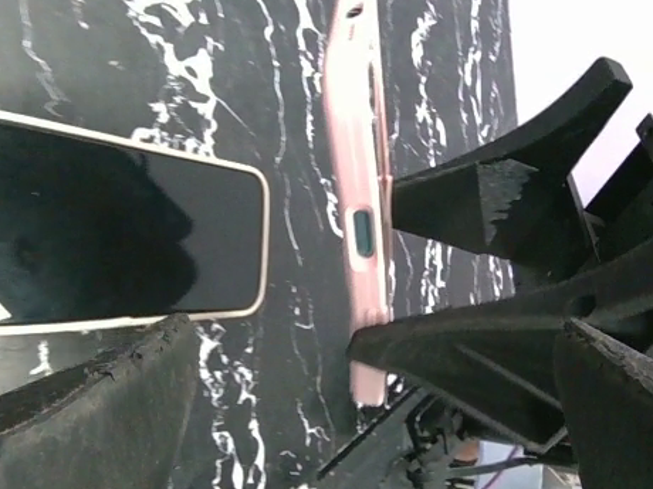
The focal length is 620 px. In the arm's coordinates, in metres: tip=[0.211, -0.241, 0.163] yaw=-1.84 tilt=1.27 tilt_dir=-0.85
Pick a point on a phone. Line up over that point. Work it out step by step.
Phone: pixel (91, 238)
Going straight down, the gripper lands at: (37, 316)
Gap right in the picture ≈ 0.020 m
Gap up in the picture ≈ 0.029 m
Picture right, in the arm's axes = (cos(yaw), sin(yaw)) = (cos(-1.84), sin(-1.84)) = (-0.266, -0.964)
Picture up, in the arm's axes = (-sin(yaw), cos(yaw)) = (0.964, -0.266)
Move = gap right · picture right + gap up · picture up = 0.020 · (-0.266, -0.964) + 0.029 · (0.964, -0.266) = (0.023, -0.027) m
Target = tip + move = (0.211, -0.241) + (0.023, -0.027) = (0.234, -0.268) m
Length of the move = √(0.023² + (-0.027)²) = 0.035 m
Already lined up (within 0.02 m)? 0.035 ≥ 0.02, so no
